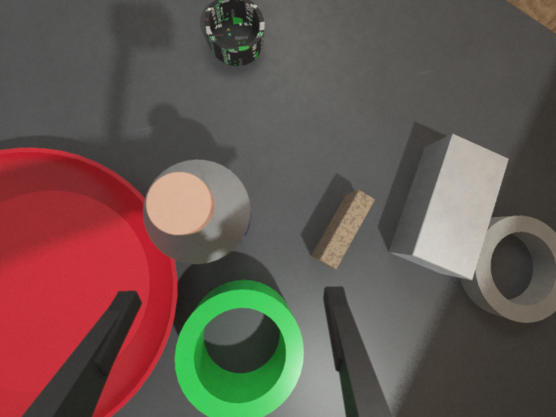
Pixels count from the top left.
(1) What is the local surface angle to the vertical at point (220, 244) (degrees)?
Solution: 34
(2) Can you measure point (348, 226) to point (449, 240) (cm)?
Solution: 9.6
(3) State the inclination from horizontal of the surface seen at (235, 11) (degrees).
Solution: 89
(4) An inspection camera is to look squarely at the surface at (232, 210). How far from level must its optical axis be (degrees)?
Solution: 34
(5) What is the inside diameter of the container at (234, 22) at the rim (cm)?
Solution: 5.1
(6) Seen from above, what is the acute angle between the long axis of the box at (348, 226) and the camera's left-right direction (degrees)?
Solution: 59
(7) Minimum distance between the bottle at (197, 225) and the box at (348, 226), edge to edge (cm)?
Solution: 7.1
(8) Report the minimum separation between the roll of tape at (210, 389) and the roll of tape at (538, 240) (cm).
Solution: 19.1
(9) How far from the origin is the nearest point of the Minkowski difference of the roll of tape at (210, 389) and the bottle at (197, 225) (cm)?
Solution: 3.1
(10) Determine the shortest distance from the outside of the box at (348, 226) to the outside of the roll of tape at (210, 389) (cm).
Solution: 5.1
